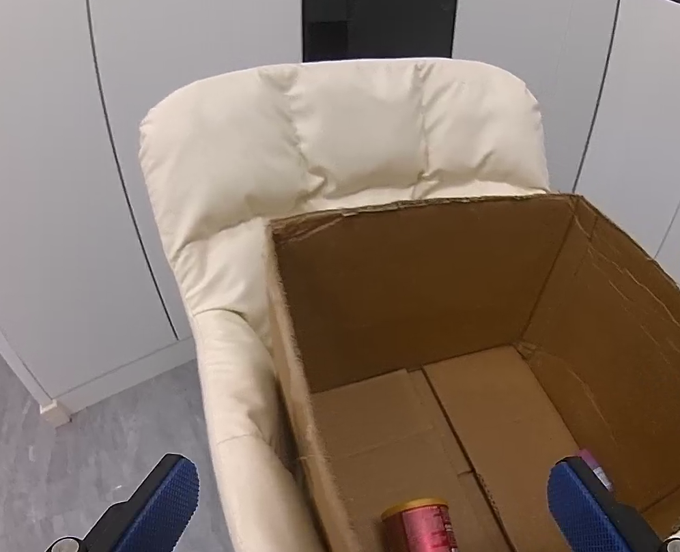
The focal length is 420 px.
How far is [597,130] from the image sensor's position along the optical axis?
4.175ft

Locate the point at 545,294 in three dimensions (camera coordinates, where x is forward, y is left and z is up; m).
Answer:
(0.422, -0.224, -0.015)

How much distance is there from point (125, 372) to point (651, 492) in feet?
3.468

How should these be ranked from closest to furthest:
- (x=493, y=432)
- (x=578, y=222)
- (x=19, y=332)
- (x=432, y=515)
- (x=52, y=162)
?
(x=432, y=515) → (x=578, y=222) → (x=493, y=432) → (x=52, y=162) → (x=19, y=332)

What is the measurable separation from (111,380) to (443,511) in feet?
2.993

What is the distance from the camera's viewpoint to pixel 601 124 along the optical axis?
1.247 m

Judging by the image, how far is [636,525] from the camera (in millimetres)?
58

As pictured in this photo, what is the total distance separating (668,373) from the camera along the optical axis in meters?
0.265

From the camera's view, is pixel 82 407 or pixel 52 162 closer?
pixel 52 162

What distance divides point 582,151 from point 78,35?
157.0 cm

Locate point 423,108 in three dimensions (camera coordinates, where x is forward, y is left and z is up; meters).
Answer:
(0.498, -0.101, 0.217)

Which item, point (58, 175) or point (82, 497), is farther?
point (82, 497)

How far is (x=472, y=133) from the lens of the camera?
19.61 inches

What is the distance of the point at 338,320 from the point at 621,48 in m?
1.444

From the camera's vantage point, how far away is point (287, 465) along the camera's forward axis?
30.0 centimetres

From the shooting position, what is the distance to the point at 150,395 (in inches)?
37.05

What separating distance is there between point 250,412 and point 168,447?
67.6 cm

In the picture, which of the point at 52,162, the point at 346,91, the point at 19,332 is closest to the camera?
the point at 346,91

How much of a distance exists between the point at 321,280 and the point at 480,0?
0.891 metres

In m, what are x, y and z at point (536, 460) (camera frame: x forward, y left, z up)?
(0.362, -0.200, -0.183)

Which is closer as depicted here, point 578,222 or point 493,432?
point 578,222

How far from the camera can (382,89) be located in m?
0.473

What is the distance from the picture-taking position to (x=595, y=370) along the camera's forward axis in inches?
14.15
